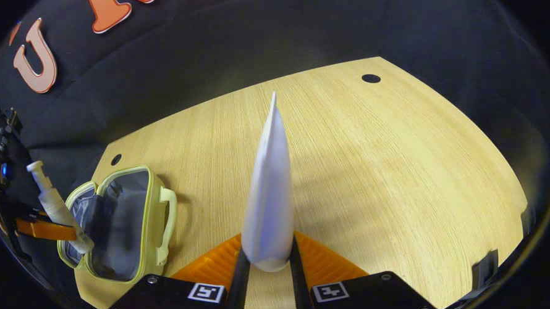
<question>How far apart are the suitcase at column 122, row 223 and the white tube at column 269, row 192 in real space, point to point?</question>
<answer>0.438m</answer>
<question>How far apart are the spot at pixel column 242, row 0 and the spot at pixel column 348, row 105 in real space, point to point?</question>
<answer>0.386m</answer>
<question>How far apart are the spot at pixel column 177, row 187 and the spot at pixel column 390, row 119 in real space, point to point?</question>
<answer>0.499m</answer>
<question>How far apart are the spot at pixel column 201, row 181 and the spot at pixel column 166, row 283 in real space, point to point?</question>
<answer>0.341m</answer>
